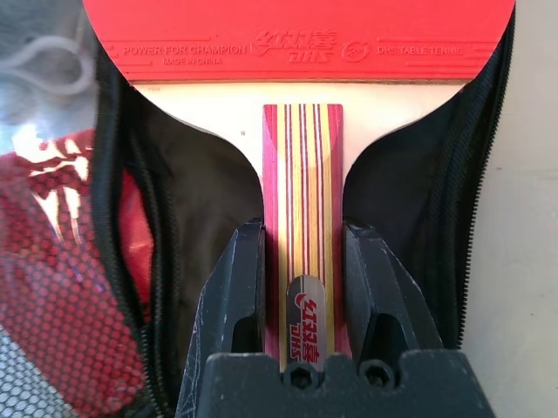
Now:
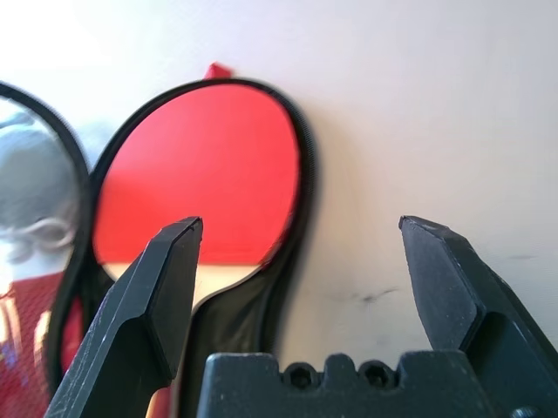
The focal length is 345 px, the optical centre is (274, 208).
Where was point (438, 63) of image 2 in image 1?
out of view
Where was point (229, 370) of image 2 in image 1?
on the gripper
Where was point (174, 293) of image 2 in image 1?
on the gripper
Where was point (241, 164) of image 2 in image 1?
out of view
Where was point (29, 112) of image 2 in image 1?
out of view
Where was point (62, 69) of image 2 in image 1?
out of view
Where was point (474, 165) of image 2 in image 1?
out of view
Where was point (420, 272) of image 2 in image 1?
on the gripper
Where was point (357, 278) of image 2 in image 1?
out of view
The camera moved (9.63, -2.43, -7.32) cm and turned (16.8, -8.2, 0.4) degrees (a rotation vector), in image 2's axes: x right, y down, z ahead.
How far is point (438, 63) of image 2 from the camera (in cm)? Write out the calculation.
Same point in image 1: out of view, so can't triangulate
Depth by eye ~ 24.8 cm
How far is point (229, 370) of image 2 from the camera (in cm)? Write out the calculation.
Same point in image 1: it moves with the camera, so can't triangulate
Depth by eye ~ 6.1 cm
